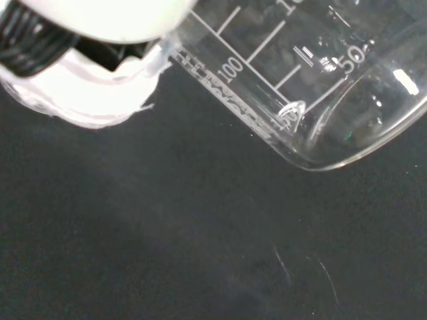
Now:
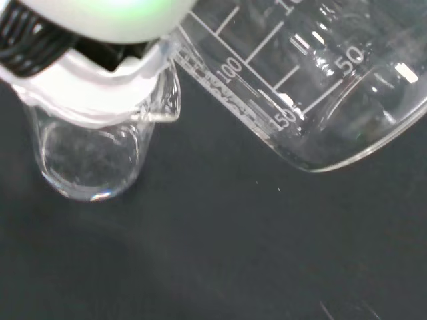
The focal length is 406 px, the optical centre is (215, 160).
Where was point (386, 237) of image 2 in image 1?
[344, 196]
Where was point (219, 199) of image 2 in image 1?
[191, 135]
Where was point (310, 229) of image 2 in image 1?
[276, 178]
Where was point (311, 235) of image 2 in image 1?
[276, 184]
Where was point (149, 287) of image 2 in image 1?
[109, 215]
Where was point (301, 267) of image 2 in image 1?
[263, 214]
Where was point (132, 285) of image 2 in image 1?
[91, 211]
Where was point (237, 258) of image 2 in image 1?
[202, 197]
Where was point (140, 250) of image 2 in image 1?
[103, 176]
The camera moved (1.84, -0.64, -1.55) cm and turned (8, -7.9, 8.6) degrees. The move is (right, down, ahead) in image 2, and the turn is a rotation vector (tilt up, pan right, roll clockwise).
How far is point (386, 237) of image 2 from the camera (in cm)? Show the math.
Match in image 1: (344, 196)
Lens distortion: small
Without the rotation = (344, 196) rotated by (-8, 7.9, -8.6) degrees = (421, 232)
Shift in x = 421 - 386 = 35 px
Pixels from centre = 421 - 215 = 206 px
Depth = (focal length * move right - pixels from centre * move ahead) / shift = (406 * 1.84 - 206 * (-1.55)) / 35 = (747.04 - (-319.3)) / 35 = 1066.34 / 35 = 30.5 cm
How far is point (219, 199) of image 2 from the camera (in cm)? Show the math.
Match in image 1: (191, 135)
Lens distortion: small
Without the rotation = (191, 135) rotated by (-8, 7.9, -8.6) degrees = (248, 191)
Shift in x = 248 - 219 = 29 px
Pixels from centre = 248 - 215 = 33 px
Depth = (focal length * move right - pixels from centre * move ahead) / shift = (406 * 1.84 - 33 * (-1.55)) / 29 = (747.04 - (-51.15)) / 29 = 798.19 / 29 = 27.5 cm
